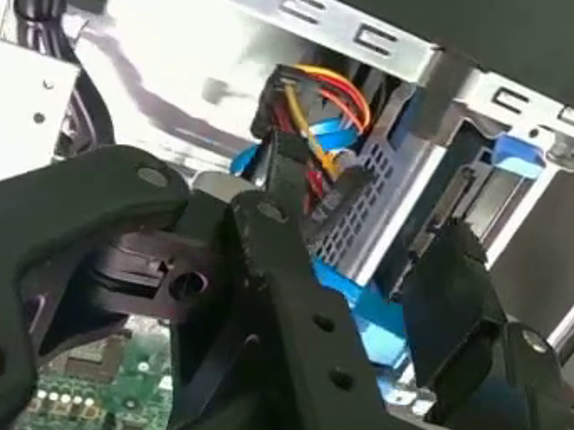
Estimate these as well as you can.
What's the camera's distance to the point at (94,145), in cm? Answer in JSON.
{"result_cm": 23.2}

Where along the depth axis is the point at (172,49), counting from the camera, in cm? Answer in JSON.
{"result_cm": 34.3}

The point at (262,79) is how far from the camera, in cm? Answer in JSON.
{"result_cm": 36.0}

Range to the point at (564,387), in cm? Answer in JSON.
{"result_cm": 11.4}

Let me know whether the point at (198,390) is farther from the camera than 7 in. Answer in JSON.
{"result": false}

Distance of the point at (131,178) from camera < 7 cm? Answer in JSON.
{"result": false}

